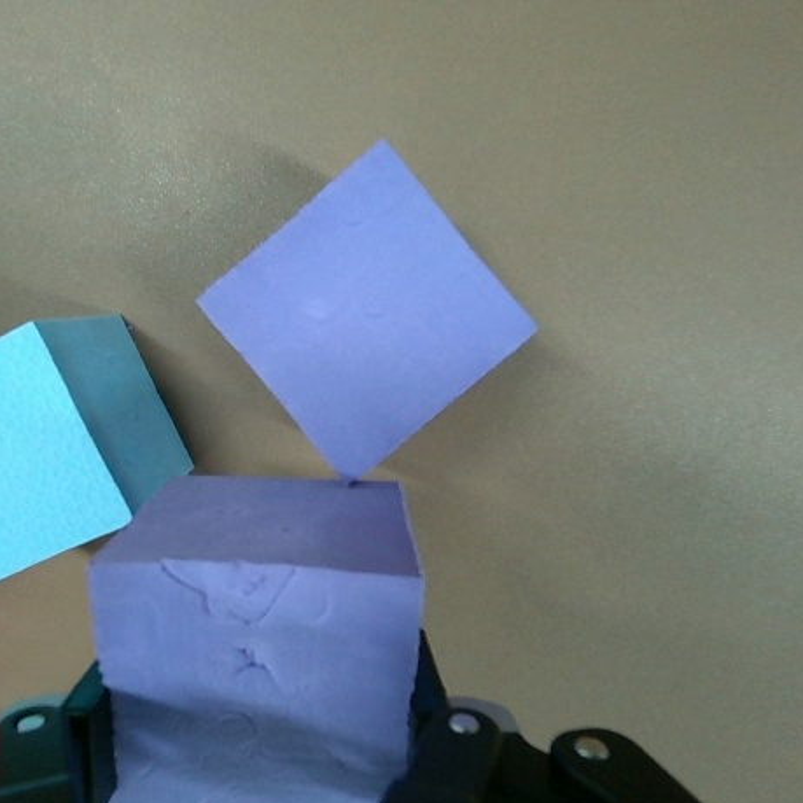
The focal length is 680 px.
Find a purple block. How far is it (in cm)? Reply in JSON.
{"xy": [258, 602], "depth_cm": 12.0}
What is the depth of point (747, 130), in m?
0.208
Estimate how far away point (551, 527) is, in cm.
23.6
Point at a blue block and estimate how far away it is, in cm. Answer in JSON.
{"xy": [23, 450], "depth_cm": 18.2}
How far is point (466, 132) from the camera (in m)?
0.214
